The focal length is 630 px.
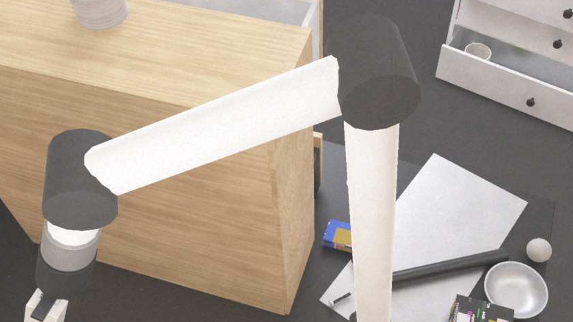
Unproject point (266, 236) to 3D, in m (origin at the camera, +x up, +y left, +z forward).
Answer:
(-0.106, 0.028, 0.883)

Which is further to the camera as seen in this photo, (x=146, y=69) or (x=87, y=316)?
(x=87, y=316)

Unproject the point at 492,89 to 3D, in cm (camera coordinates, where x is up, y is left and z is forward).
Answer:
(24.3, -69.8, 211.8)

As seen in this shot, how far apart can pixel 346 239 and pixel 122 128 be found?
52.1 cm

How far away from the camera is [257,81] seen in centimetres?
71.9

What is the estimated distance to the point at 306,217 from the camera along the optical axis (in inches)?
41.02

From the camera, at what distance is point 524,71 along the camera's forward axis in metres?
2.218

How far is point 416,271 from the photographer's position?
110.4 cm

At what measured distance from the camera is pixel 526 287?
110.0cm

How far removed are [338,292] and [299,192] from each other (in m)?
0.274

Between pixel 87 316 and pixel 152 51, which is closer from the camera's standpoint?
pixel 152 51

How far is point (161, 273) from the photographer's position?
112.4 centimetres

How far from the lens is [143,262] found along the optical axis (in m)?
1.106

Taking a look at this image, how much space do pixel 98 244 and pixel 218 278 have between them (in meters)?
0.228

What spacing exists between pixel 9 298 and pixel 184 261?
1.160 ft

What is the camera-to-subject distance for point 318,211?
122.0 cm

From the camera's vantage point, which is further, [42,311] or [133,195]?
[133,195]
